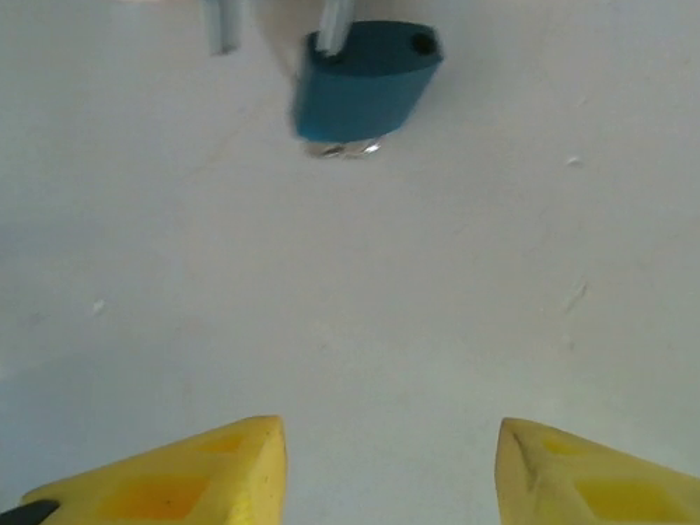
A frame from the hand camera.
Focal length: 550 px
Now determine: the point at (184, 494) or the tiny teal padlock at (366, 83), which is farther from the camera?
The tiny teal padlock at (366, 83)

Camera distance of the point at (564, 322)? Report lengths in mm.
109 millimetres

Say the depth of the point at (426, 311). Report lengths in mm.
127 millimetres

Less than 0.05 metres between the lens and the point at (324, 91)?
No

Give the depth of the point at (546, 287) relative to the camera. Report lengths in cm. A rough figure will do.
11 centimetres

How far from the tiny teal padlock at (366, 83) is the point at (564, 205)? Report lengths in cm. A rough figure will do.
4 centimetres

